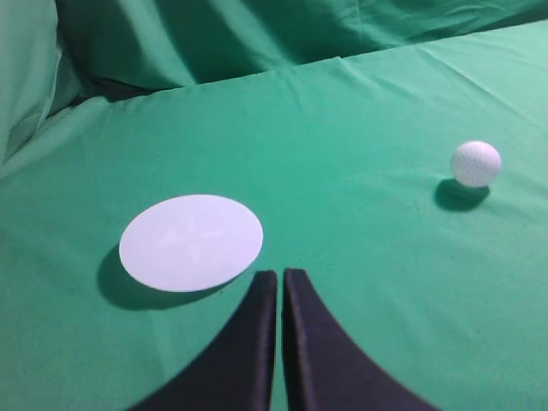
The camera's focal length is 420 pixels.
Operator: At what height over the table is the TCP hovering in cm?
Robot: 13.9 cm.
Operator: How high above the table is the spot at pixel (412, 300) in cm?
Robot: 0.0 cm.
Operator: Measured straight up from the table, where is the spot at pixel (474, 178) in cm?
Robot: 1.7 cm.
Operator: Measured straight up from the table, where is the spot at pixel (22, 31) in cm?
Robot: 13.8 cm.
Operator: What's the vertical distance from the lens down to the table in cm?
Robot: 23.3 cm.
